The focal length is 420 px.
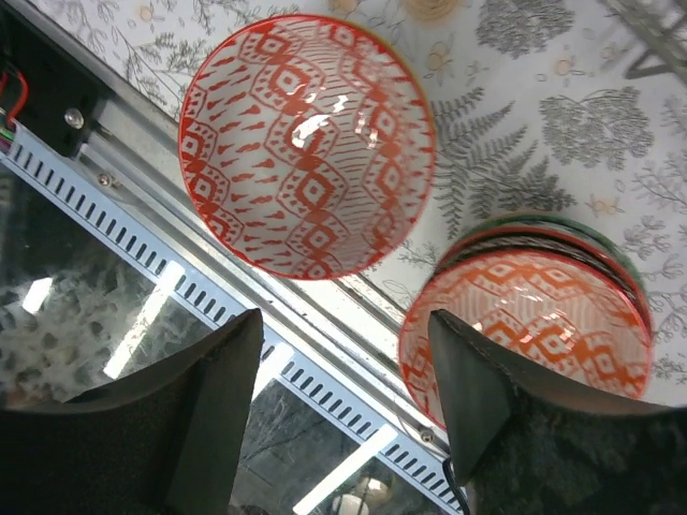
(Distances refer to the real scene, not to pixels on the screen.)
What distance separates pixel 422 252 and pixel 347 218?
0.350 feet

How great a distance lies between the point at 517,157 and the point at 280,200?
0.168 metres

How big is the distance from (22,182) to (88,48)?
137 mm

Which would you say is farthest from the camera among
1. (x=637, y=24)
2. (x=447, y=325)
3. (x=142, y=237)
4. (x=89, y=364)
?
(x=89, y=364)

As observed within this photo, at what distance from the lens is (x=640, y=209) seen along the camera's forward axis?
11.29 inches

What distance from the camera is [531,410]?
65 millimetres

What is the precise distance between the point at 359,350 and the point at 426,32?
0.245m

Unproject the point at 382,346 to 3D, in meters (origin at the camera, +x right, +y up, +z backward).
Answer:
(0.030, -0.070, -0.354)

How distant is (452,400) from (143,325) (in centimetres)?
35.4

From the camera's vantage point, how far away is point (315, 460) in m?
0.406

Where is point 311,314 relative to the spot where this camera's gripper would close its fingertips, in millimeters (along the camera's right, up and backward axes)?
(-29, -26, -207)

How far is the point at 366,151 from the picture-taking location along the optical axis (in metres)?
0.229

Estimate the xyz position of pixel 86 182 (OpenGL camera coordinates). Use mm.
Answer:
(-222, 68, -354)

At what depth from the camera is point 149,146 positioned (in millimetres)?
334

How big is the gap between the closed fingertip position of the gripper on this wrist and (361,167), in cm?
11.0

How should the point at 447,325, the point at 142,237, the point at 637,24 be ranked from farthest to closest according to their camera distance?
1. the point at 142,237
2. the point at 637,24
3. the point at 447,325

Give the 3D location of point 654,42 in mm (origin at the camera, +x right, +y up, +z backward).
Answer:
(189, 136, -256)

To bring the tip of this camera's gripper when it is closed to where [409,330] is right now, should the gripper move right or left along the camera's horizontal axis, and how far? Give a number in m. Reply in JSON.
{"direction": "right", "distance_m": 0.033}

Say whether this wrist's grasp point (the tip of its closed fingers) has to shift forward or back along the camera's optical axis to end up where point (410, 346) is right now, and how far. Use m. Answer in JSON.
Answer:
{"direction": "forward", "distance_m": 0.071}

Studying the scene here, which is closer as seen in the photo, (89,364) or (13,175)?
(13,175)

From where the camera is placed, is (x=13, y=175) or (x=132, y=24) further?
(x=13, y=175)

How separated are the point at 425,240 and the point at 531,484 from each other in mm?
260

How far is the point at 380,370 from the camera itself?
36.2cm

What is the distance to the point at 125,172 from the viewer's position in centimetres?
34.5

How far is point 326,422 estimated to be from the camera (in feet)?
1.274

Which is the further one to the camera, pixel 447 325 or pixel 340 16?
pixel 340 16

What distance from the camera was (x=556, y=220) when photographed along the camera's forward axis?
229 millimetres
